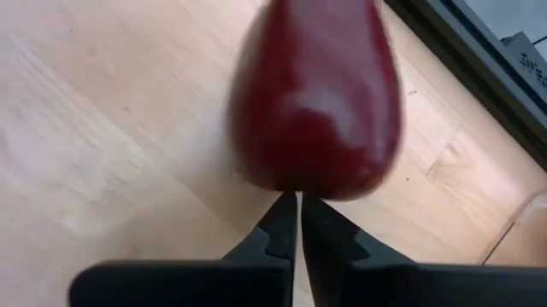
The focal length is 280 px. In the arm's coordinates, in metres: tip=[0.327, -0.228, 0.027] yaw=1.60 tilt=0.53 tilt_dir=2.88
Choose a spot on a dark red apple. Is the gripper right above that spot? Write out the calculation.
Dark red apple: pixel (314, 112)
Where the gripper would land: (285, 199)
Error right in the picture: about -0.002 m
Error up in the picture: about 0.029 m
Picture right, in the arm's axes = (cos(yaw), sin(yaw)) = (cos(1.60), sin(1.60)) = (-0.029, 1.000)
Picture up, in the arm's axes = (-sin(yaw), cos(yaw)) = (-1.000, -0.029)
Move = error right * picture right + error up * picture up = -0.002 * (-0.029, 1.000) + 0.029 * (-1.000, -0.029) = (-0.029, -0.003) m
Target = tip + move = (0.327, -0.228) + (-0.029, -0.003) = (0.298, -0.231) m
Distance to move = sqrt((-0.029)^2 + (-0.003)^2) = 0.029 m
Lined up (within 0.02 m)? 0.029 >= 0.02, so no
